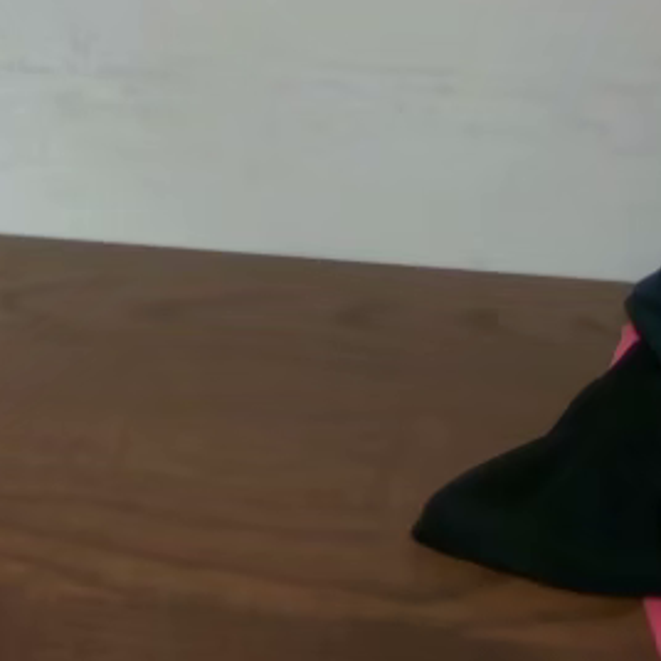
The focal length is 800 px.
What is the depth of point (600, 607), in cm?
33.6
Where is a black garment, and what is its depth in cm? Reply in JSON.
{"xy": [566, 514], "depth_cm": 36.0}
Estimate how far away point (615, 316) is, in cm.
58.1
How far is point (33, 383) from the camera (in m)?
0.471
